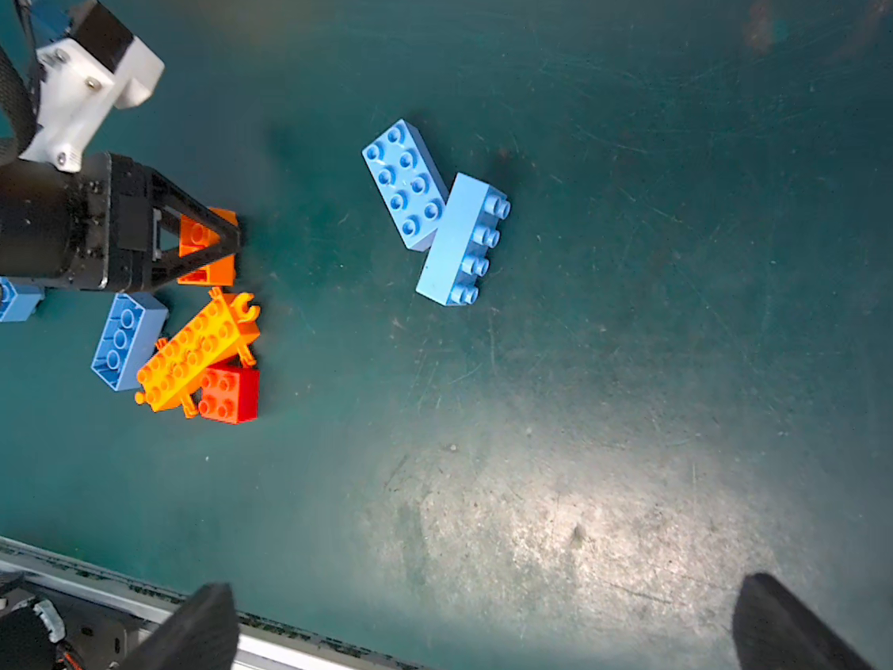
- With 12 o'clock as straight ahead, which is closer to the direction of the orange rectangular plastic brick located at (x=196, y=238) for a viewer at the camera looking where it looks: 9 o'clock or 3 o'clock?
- 9 o'clock
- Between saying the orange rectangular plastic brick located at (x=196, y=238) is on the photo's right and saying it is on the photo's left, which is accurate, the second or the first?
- the second
